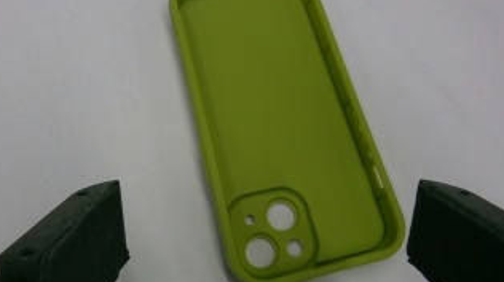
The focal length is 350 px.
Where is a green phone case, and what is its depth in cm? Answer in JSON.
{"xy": [284, 136], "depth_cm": 16.4}
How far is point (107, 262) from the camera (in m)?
0.086
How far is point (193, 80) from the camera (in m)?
0.161
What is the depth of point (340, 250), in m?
0.150
